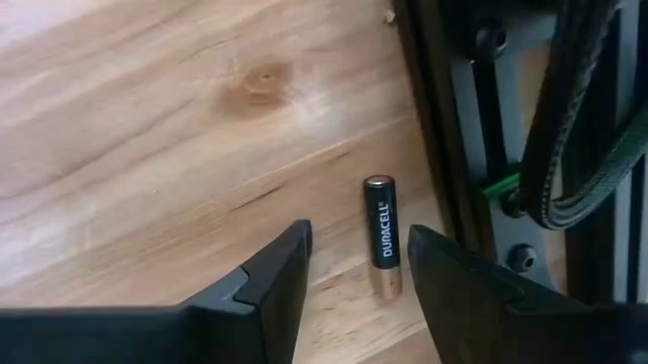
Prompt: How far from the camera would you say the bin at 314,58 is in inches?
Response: not in this picture

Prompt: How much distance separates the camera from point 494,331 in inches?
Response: 2.4

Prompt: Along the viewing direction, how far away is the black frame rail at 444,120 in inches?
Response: 3.7

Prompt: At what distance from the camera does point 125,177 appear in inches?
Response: 3.1

